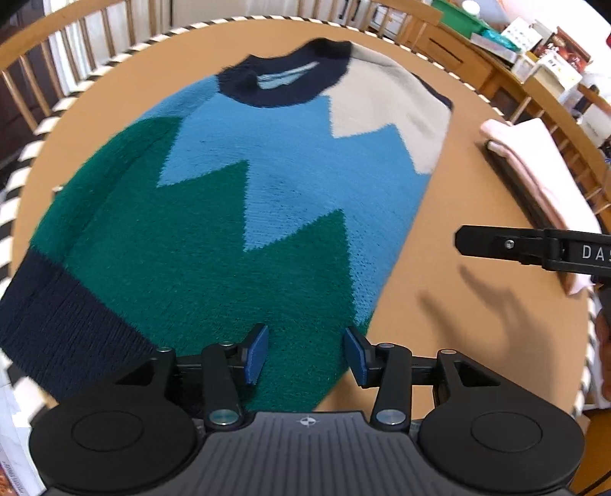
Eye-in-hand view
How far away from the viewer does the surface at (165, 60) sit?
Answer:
Approx. 28.6 centimeters
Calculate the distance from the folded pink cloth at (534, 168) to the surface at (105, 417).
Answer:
Approx. 47.0 centimeters
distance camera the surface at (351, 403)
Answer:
Approx. 15.4 centimeters
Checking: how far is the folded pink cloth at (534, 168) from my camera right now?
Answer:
Approx. 28.8 centimeters
